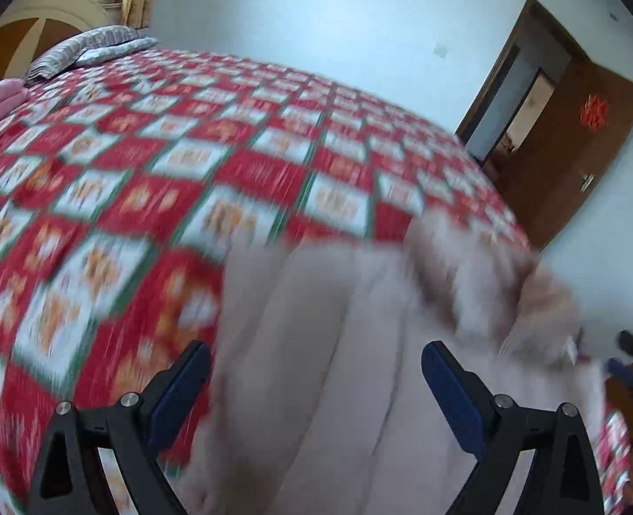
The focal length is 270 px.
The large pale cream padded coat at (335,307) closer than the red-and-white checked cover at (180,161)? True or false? True
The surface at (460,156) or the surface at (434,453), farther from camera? The surface at (460,156)
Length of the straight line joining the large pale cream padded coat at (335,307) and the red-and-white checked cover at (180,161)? 25.2 centimetres
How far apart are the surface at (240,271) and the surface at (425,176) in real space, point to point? 45.1 centimetres
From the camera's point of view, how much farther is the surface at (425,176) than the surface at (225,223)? 26.5 centimetres
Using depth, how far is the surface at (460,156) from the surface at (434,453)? 89.4 centimetres
